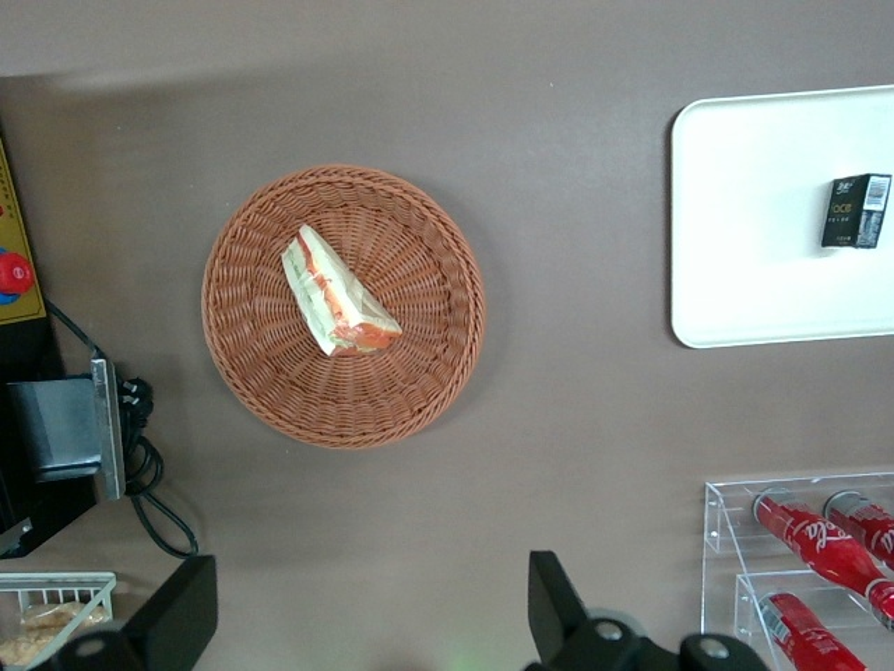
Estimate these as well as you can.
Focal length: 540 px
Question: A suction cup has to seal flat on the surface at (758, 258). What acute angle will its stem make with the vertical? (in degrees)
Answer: 0 deg

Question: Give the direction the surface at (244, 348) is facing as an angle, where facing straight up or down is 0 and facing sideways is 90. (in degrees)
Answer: 56 deg

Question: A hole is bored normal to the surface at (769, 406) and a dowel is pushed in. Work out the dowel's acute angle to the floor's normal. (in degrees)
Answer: 0 deg

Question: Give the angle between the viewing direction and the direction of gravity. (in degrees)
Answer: 10 deg

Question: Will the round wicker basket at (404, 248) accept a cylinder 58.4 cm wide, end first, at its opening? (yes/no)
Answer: no

